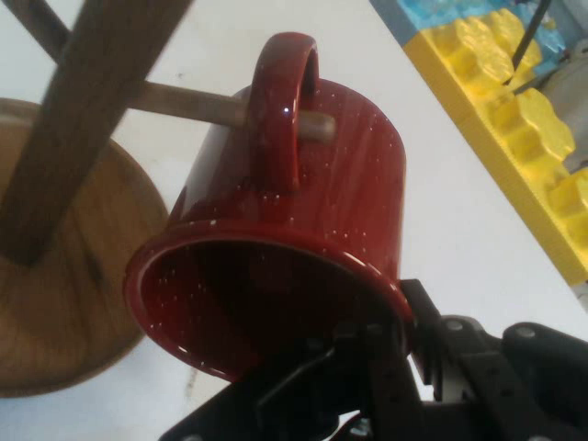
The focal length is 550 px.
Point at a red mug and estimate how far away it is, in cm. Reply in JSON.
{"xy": [266, 271], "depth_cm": 22.2}
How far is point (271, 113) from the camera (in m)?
0.136
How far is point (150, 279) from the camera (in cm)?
17.3
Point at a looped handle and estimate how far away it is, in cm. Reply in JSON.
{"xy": [287, 69], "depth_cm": 14.0}
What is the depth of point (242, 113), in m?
0.173
